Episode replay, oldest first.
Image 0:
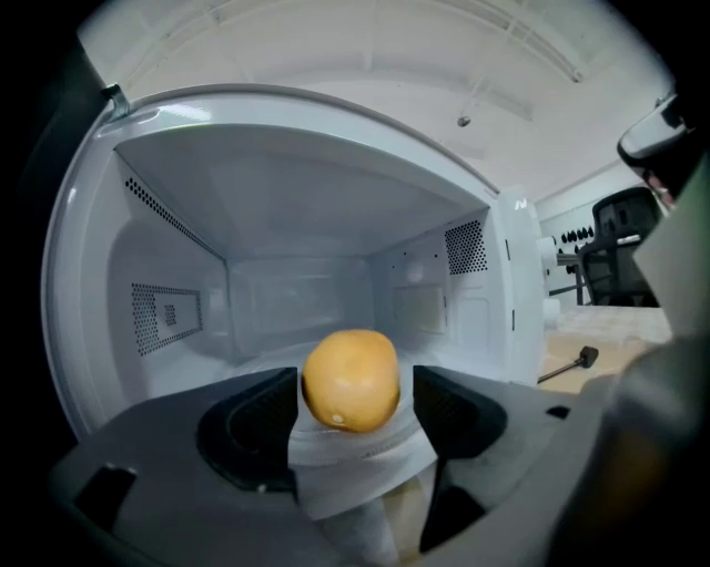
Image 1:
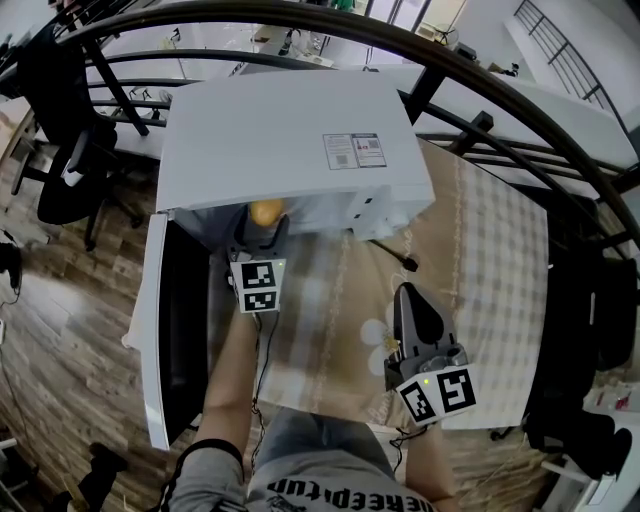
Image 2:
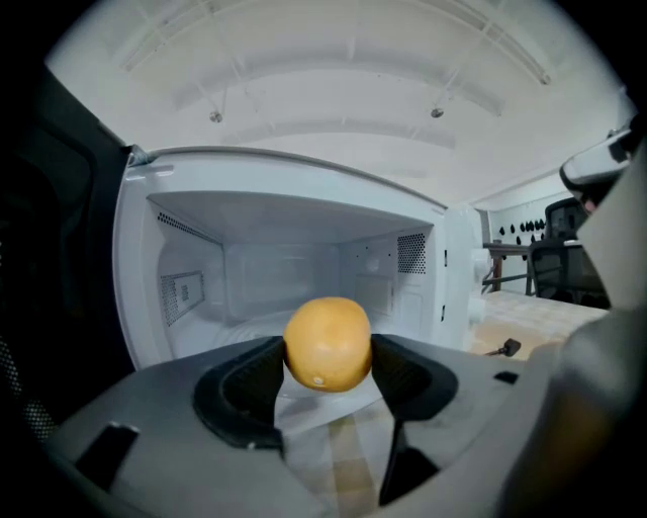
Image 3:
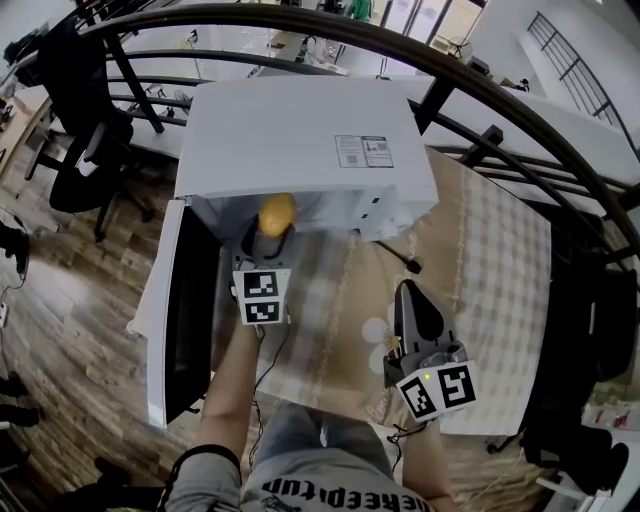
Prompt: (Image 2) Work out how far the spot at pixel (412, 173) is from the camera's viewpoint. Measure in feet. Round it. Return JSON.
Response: {"answer_ft": 13}

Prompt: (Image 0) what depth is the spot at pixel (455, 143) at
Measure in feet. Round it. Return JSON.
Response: {"answer_ft": 8}

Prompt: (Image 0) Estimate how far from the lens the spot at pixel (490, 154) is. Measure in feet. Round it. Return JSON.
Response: {"answer_ft": 8}

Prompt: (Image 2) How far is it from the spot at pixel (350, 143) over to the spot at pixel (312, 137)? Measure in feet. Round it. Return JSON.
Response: {"answer_ft": 3}

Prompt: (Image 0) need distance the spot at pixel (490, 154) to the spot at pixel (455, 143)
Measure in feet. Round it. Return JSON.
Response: {"answer_ft": 3}

